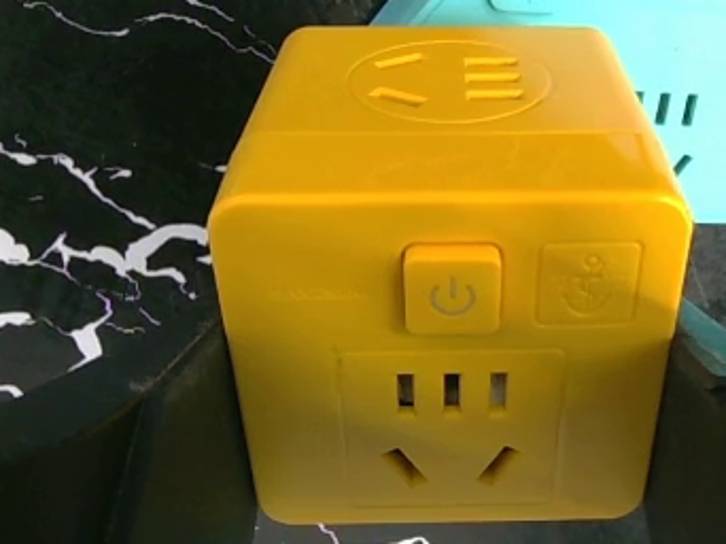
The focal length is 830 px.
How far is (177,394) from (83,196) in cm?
13.0

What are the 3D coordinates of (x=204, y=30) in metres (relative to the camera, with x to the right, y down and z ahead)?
(-0.038, -0.058, 0.199)

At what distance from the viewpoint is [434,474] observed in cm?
12.1

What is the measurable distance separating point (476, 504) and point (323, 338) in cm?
3.7

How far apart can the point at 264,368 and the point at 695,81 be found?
115 mm

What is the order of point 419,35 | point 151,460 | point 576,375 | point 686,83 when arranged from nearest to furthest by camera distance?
point 151,460, point 576,375, point 419,35, point 686,83

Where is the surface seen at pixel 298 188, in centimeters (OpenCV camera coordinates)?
(-0.7, -1.0, 9.9)

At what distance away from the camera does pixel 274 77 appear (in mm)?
125

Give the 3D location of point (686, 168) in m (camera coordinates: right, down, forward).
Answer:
(0.074, -0.023, 0.180)

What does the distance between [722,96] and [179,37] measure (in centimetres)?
12.7

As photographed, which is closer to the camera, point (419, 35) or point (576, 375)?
point (576, 375)

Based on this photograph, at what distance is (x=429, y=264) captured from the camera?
98 millimetres

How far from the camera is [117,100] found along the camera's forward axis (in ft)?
0.670

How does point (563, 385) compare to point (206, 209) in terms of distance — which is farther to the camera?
point (206, 209)

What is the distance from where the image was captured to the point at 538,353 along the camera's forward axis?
10.7 cm

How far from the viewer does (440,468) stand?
120 mm

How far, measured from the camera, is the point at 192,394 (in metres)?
0.100

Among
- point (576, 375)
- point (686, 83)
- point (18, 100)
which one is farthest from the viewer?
point (18, 100)

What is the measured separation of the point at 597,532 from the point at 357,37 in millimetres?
178

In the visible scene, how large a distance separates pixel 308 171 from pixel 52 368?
14.8 cm

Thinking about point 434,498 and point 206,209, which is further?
point 206,209

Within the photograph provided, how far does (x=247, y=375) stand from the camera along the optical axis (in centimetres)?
11.2

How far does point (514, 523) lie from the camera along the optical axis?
0.247 meters
